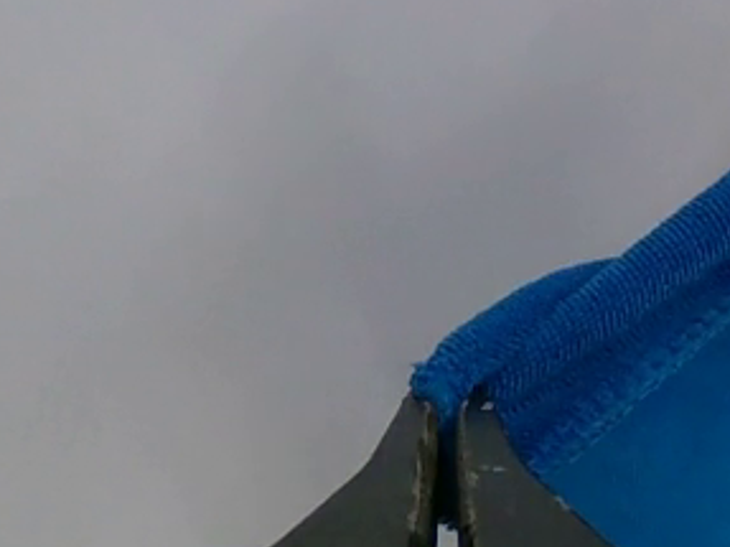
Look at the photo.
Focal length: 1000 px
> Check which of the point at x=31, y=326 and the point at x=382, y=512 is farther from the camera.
The point at x=31, y=326
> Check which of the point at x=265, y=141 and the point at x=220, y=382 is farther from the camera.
The point at x=220, y=382
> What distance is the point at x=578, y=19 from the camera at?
48.7cm
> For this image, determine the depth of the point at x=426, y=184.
52.2cm
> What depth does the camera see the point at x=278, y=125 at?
48.1cm
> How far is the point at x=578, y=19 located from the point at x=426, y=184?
11.4cm
